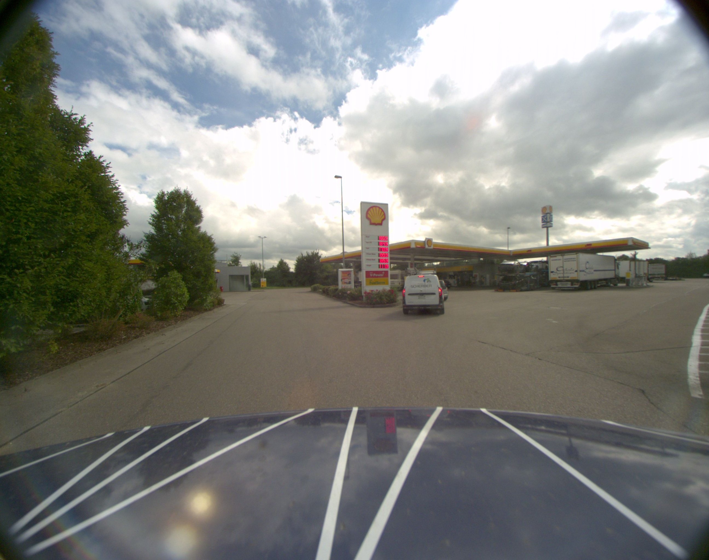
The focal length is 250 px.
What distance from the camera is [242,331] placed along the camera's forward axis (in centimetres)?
859

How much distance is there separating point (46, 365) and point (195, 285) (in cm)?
755

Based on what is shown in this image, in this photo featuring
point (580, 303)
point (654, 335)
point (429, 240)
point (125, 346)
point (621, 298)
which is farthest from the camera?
point (429, 240)

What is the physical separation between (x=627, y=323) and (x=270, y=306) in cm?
1749

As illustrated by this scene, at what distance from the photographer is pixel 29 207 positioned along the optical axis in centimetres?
310

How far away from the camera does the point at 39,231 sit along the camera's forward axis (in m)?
3.26

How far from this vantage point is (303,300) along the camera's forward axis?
893 inches

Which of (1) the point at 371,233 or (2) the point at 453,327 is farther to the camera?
(1) the point at 371,233

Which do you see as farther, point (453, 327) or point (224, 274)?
point (224, 274)

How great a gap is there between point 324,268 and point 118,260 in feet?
205

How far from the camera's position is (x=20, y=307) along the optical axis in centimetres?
315

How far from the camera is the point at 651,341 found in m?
6.28

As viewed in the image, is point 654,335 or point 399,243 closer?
point 654,335

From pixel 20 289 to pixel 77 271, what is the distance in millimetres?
1117

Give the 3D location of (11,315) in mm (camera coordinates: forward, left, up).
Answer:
(2972, 4113, -396)

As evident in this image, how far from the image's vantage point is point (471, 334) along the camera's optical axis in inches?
295

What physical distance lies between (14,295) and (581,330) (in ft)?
39.2

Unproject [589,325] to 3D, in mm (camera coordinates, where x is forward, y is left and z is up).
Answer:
(8393, -7869, -1436)

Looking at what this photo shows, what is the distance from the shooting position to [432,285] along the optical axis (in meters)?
10.7

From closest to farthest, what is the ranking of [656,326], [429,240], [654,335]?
[654,335] < [656,326] < [429,240]

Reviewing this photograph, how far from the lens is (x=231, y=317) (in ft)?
39.5

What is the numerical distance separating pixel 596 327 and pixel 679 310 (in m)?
7.41

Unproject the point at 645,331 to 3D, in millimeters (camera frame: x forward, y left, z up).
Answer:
(7409, -8615, -1439)
